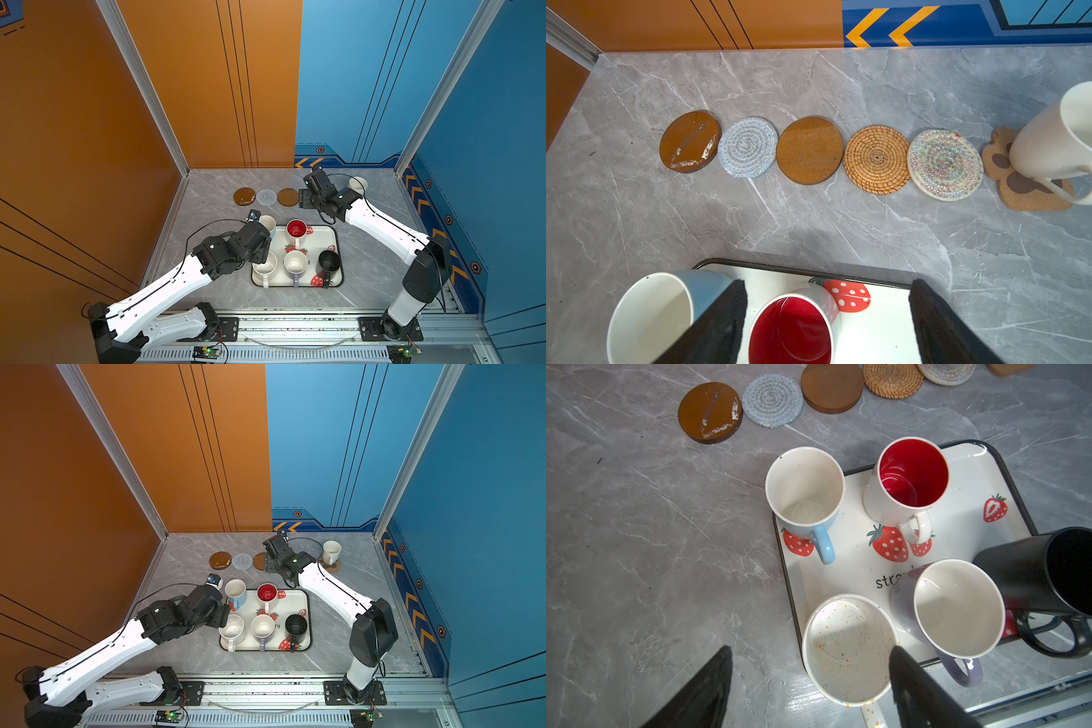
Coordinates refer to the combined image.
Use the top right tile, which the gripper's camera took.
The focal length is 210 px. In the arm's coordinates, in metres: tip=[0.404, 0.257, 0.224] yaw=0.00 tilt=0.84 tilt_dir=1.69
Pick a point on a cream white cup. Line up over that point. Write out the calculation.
Cream white cup: at (1059, 143)
Going straight down, the gripper lands at: (849, 266)
Gap right in the image ≈ 0.224 m
Gap up in the image ≈ 0.112 m
Image right, in the arm's axes = (cos(yaw), sin(yaw)) = (cos(0.00), sin(0.00)) = (1.000, 0.000)
Image up, in the arm's axes = (-sin(yaw), cos(yaw)) = (0.000, 1.000)
Move = gap right × image right + gap up × image up = 0.224 × (1.000, 0.000) + 0.112 × (0.000, 1.000) = (0.224, 0.112) m
Goal = tip + move = (0.404, 0.257) + (0.224, 0.112) = (0.628, 0.369) m
Distance to move = √(0.224² + 0.112²) = 0.250 m
Lined up to begin with (within 0.02 m)? 0.250 ≥ 0.02, so no
